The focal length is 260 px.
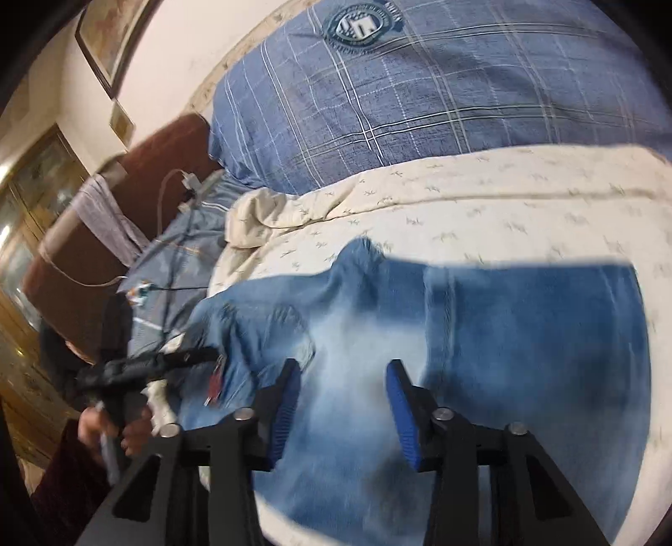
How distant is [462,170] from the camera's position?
0.967ft

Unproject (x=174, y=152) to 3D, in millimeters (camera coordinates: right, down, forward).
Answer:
(-649, -562, 738)

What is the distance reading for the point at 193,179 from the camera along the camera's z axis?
0.599 metres

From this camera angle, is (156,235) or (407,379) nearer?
(407,379)

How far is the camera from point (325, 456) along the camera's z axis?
0.142m

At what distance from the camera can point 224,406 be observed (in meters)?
0.193

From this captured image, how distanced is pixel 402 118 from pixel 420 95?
0.168 ft

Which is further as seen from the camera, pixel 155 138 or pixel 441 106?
pixel 155 138

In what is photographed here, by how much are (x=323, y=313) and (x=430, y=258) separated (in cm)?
11.1

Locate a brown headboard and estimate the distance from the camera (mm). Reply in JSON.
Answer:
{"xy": [164, 153], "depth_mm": 704}

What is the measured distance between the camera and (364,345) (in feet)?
0.609

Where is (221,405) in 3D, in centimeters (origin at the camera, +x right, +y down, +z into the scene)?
(-10.5, 9.6, 19.4)

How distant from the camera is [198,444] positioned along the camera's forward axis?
6.4 cm

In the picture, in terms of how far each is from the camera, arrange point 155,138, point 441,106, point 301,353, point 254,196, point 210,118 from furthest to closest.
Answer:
point 210,118, point 155,138, point 254,196, point 441,106, point 301,353

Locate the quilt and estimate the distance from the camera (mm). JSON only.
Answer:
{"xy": [484, 202], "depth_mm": 239}

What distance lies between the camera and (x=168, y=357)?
0.193 metres

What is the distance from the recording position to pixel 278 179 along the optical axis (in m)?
0.534

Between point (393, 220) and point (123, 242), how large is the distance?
2.730 feet

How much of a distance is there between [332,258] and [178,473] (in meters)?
0.289

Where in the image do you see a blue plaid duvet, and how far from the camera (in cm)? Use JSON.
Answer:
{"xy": [420, 92], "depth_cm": 29.5}

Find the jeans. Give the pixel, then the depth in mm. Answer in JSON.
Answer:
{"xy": [484, 344], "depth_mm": 137}
